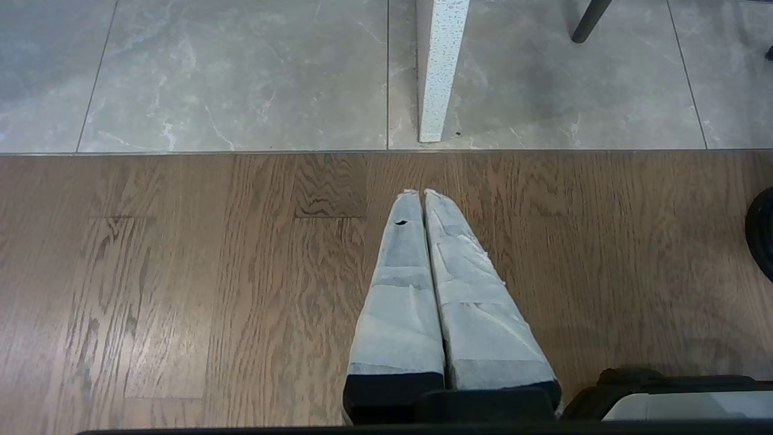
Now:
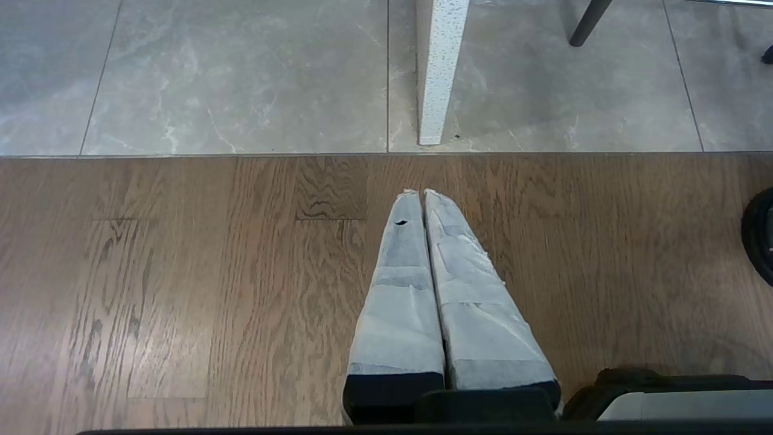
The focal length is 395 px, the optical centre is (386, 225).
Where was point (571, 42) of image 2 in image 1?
[573, 38]
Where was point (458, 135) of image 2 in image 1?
[458, 132]
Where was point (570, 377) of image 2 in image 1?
[571, 377]
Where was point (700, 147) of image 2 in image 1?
[704, 144]
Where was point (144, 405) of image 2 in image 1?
[141, 405]
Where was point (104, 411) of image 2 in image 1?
[100, 411]
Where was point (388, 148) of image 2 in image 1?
[387, 146]
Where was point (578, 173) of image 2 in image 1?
[580, 171]
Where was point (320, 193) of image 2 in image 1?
[320, 190]
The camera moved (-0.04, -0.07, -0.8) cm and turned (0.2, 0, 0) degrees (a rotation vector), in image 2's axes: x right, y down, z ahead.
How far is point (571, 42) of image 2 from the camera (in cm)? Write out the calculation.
Same point in image 1: (573, 38)
Lens distortion: small
With the camera's turn undone = (573, 38) rotated by (-0.2, 0, 0) degrees = (573, 40)
Disparity in x = 573 - 571 = 2 px, too small to triangulate
Depth ≈ 83.7 cm
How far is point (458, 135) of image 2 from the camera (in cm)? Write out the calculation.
Same point in image 1: (458, 132)
Lens distortion: small
With the camera's turn undone = (458, 132) rotated by (-0.2, 0, 0) degrees = (458, 133)
Disparity in y = 133 - 135 = -2 px, too small to triangulate
Depth ≈ 78.3 cm
